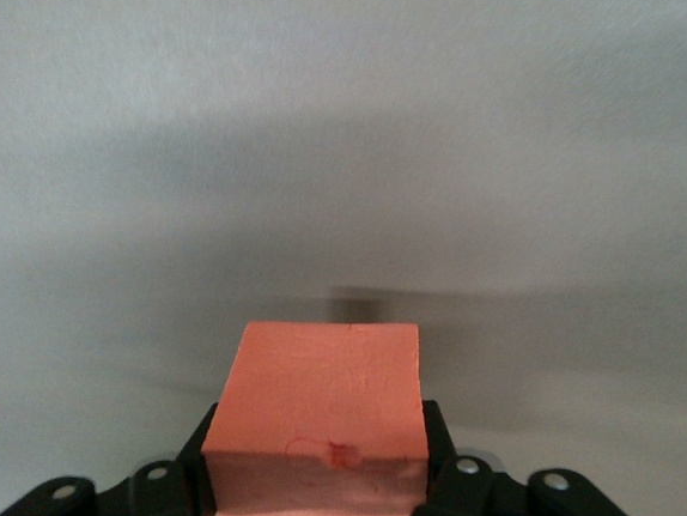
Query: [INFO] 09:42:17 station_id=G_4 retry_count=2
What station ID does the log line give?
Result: The log line gives the station ID as G_4.
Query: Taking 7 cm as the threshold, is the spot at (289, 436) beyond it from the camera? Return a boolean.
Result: True
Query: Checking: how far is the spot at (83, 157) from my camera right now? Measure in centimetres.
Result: 21.9 cm
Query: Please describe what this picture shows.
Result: An orange-red block with a small darker red mark sits between the two black jaws of a gripper, in front of a plain grey surface with soft shadows.
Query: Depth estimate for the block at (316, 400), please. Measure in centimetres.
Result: 13.7 cm
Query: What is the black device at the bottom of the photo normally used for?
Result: It is normally used for grasping and holding objects so they can be moved.
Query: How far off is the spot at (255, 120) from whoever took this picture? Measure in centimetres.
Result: 19.7 cm
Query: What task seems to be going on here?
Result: A gripper seems to be picking up or placing an object that it holds between its jaws.
